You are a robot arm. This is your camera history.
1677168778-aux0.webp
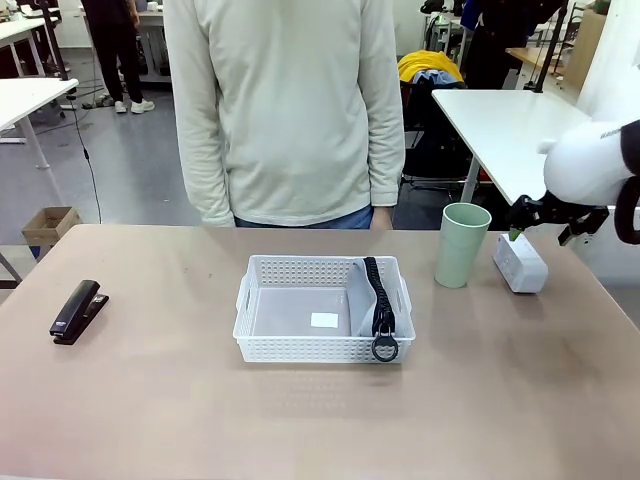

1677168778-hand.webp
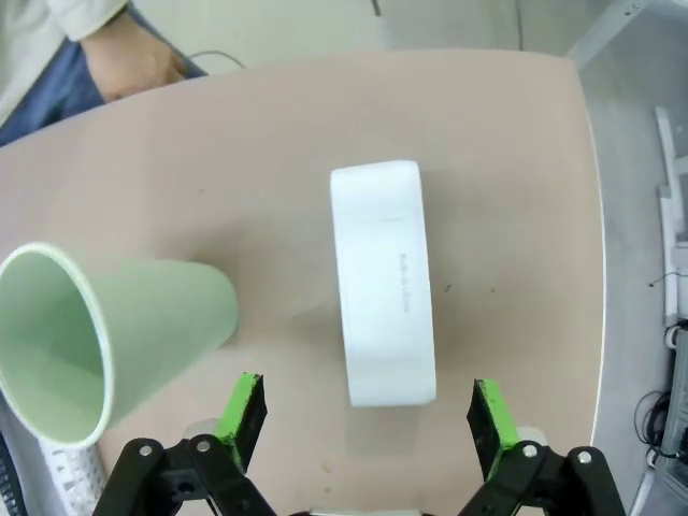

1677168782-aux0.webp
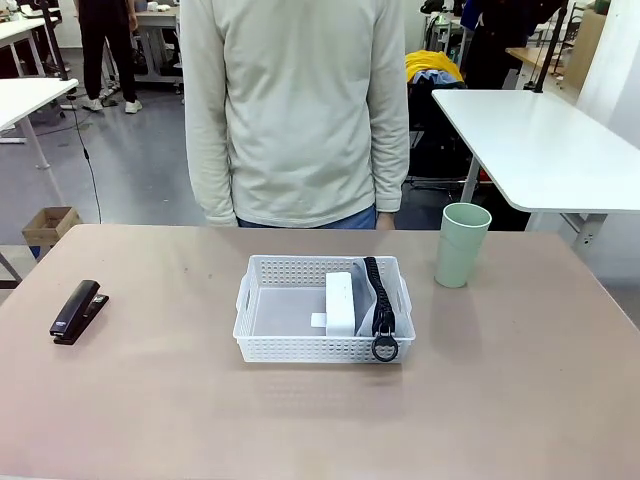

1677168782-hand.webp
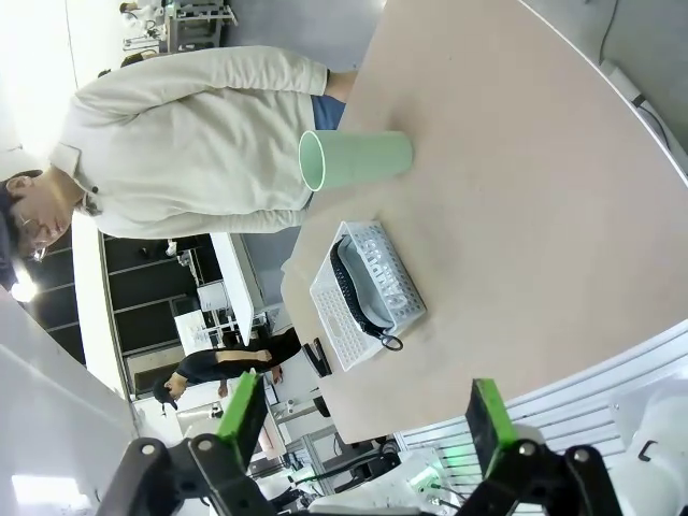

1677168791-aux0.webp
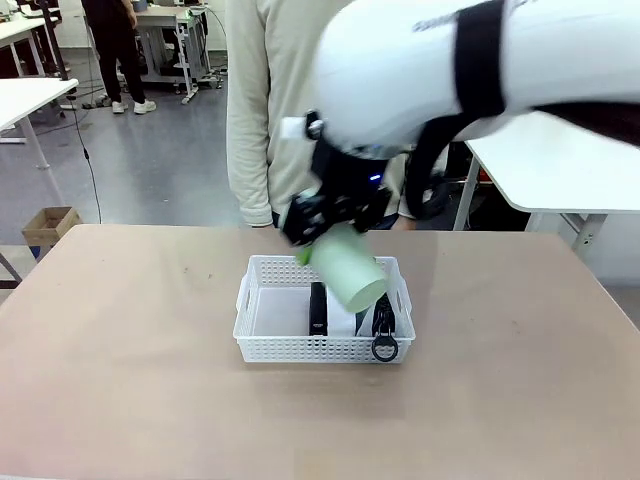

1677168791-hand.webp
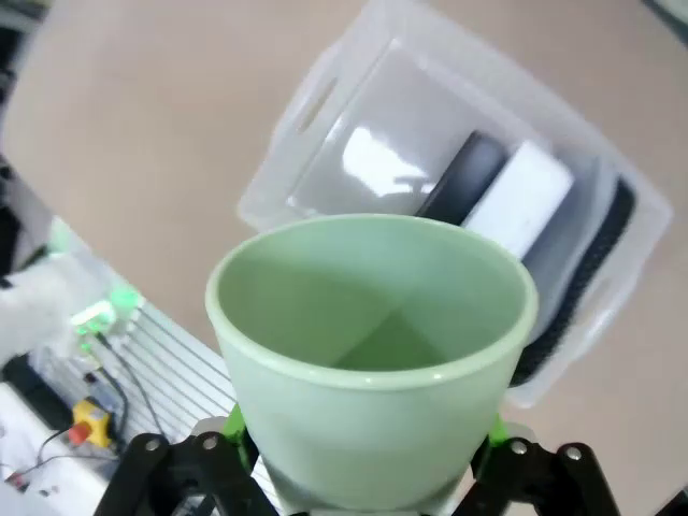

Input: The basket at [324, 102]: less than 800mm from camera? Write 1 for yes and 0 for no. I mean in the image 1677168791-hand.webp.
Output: 1
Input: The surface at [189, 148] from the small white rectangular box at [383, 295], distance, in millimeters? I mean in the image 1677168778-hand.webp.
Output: roughly 201mm
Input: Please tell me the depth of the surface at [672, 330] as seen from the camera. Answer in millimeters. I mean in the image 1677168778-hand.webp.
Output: roughly 955mm
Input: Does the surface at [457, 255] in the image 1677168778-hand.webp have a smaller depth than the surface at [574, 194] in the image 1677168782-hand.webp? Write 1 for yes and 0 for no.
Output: 1
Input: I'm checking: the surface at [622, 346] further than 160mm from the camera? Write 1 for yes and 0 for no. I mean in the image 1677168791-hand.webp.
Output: 1
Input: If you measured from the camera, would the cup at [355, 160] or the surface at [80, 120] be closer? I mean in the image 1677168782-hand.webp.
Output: the cup at [355, 160]
